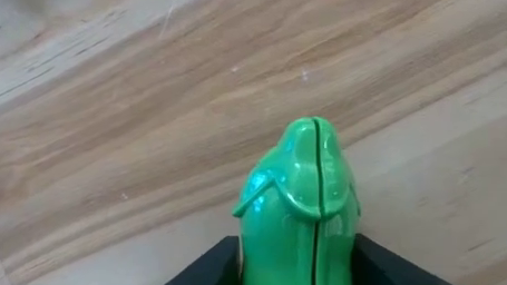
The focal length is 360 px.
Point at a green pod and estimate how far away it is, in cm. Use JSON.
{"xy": [296, 209], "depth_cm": 8.3}
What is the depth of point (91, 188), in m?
0.12
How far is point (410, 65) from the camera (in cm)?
10.6
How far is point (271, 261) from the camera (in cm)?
8.7
